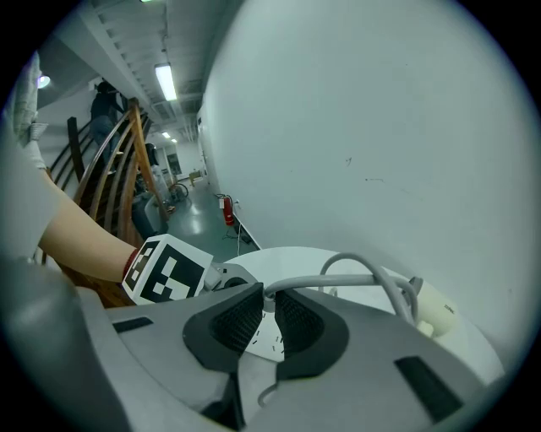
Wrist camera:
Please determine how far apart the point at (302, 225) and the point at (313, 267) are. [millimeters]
293 mm
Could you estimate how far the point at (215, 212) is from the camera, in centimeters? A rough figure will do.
235 cm
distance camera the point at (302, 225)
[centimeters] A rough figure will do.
55 cm
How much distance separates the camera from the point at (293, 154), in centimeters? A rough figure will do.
46 cm
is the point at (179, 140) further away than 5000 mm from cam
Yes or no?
no
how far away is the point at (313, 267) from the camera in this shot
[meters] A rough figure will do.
0.28 m
